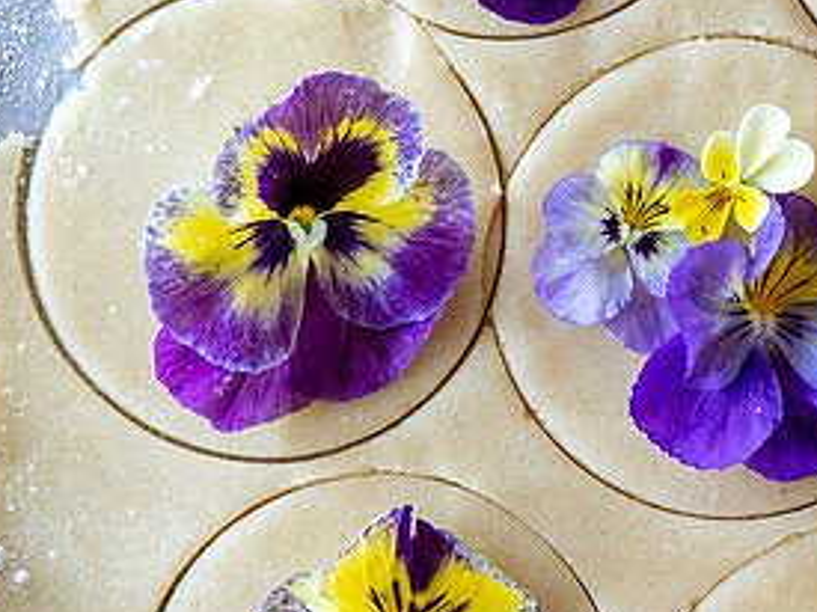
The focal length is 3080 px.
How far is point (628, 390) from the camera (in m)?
0.524
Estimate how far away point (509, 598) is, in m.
0.514
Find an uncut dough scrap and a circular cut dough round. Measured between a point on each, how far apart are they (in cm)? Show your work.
Uncut dough scrap: at (738, 13), depth ~ 52.8 cm
Circular cut dough round: at (179, 144), depth ~ 52.5 cm
Gap across the image ~ 9.8 cm
Depth gap = 52.8 - 52.5 = 0.3 cm
Total distance = sqrt(gap across the image**2 + depth gap**2) = sqrt(9.8**2 + 0.3**2) = 9.8 cm
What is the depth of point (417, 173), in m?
0.516
